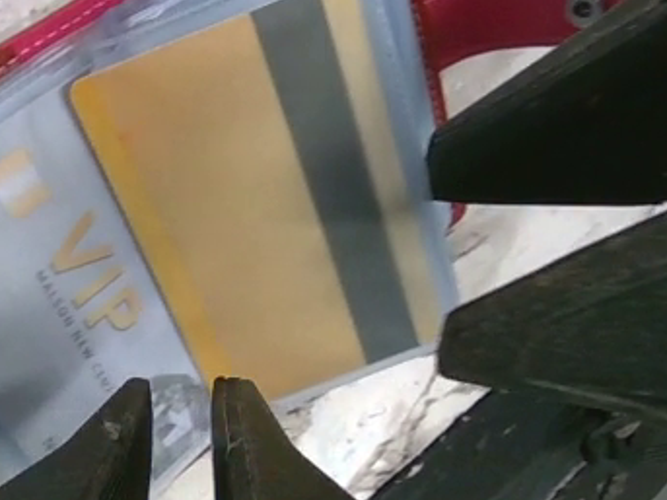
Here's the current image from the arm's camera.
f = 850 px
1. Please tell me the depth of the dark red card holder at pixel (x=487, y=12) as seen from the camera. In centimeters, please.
21.1 cm.
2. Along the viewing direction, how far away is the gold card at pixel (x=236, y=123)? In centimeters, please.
15.7 cm.
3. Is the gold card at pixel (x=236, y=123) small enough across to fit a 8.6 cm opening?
Yes.
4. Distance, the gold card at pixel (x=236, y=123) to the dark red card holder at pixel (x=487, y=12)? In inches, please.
3.6 in.
